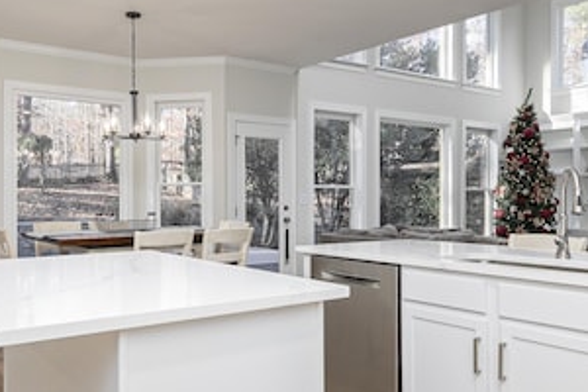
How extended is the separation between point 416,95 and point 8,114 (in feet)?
18.6

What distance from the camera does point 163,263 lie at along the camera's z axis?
2189mm

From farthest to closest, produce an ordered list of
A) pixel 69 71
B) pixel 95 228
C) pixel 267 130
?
pixel 267 130, pixel 69 71, pixel 95 228

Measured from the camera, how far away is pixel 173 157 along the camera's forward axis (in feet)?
20.5

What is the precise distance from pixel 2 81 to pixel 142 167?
65.9 inches

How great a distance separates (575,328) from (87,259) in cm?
184

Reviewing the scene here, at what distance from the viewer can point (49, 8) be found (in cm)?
433

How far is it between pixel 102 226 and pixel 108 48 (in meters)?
2.02

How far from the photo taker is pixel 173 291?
152 centimetres

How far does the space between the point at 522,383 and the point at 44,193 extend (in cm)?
478

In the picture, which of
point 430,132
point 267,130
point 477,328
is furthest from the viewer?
point 430,132

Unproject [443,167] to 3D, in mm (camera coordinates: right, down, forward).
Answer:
(2248, -444, 9065)

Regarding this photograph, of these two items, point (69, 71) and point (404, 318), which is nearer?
point (404, 318)

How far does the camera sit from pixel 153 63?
617 cm

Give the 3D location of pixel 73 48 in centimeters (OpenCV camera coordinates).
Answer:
(-229, -153, 554)

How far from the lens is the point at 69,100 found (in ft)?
18.6

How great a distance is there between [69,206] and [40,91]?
1226mm

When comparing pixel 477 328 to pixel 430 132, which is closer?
pixel 477 328

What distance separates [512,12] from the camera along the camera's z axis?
31.8 ft

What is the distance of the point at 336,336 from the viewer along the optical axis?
2.90 metres

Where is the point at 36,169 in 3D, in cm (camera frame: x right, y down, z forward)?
(-263, -27, 541)

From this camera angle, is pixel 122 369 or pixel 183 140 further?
pixel 183 140

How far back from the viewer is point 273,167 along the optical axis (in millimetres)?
6781
